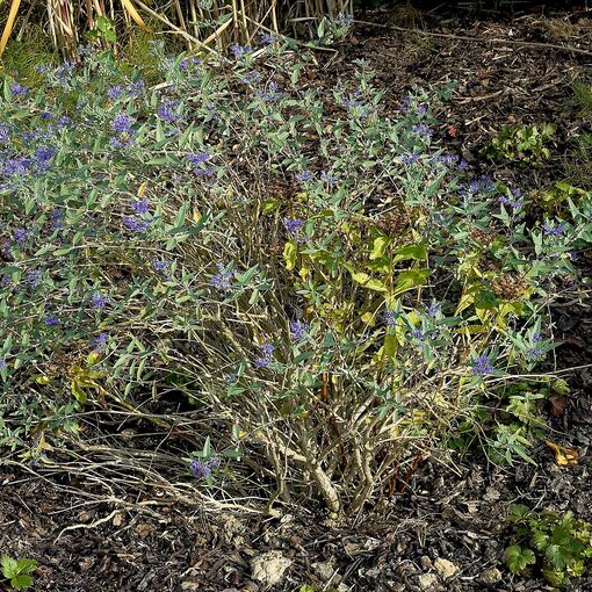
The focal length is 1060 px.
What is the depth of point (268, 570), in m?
3.045
